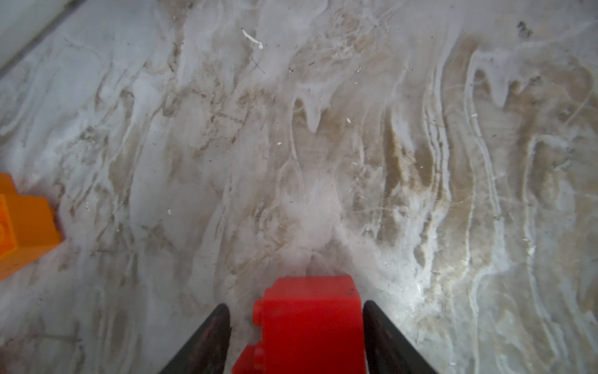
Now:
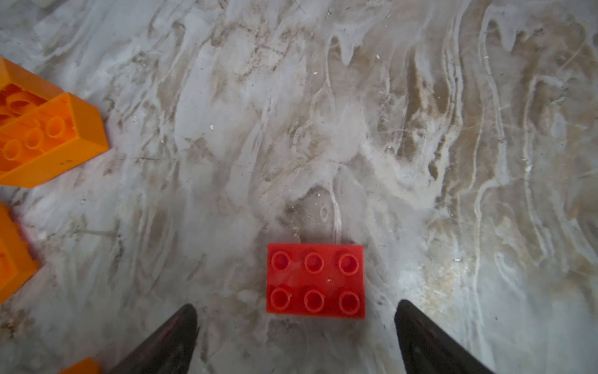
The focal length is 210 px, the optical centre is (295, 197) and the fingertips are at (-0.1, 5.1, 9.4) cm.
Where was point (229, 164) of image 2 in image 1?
[190, 255]
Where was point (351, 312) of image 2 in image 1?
out of view
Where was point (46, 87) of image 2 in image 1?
out of view
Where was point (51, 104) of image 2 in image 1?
out of view
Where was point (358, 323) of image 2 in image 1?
out of view
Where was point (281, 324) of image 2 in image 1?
out of view
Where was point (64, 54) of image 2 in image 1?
[9, 133]
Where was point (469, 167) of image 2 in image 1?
[461, 251]
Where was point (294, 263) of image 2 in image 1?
out of view
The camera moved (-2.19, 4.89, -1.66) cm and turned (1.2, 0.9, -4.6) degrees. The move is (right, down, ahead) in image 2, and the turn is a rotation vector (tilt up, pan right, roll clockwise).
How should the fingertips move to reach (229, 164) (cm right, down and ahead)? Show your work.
In image 1: (190, 255)
Lens distortion: small
Corrected for the turn = (190, 255) rotated by (-1.2, -0.9, 4.6) degrees = (181, 251)
Disparity in y = 251 - 164 = 87 px
Pixels from centre = 251 - 197 = 54 px
Depth = (focal length * move down - pixels from centre * move ahead) / disparity = (210 * 4.89 - 54 * (-1.66)) / 87 = (1026.9 - (-89.64)) / 87 = 1116.54 / 87 = 12.8 cm
Right of the camera = (x - centre x) * depth / focal length = (229 - 295) * 12.8 / 210 = -4.0 cm
Down from the camera = (y - centre y) * depth / focal length = (164 - 197) * 12.8 / 210 = -2.0 cm
From the fingertips = (right, down, depth) - fingertips = (-4.0, -2.0, 12.8) - (-0.1, 5.1, 9.4) = (-3.9, -7.1, 3.4) cm
If I closed now, would that point be between the fingertips? no
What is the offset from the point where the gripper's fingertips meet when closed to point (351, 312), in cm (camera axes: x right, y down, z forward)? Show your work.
In image 1: out of view, so can't triangulate
Depth ~ 9.7 cm
Right of the camera ~ 2.6 cm
Down from the camera ~ 5.0 cm
From the fingertips = (right, down, depth) - fingertips = (2.6, 5.0, 9.7) - (-0.1, 5.1, 9.4) = (2.7, -0.1, 0.3) cm
If I closed now, would that point be between the fingertips? maybe
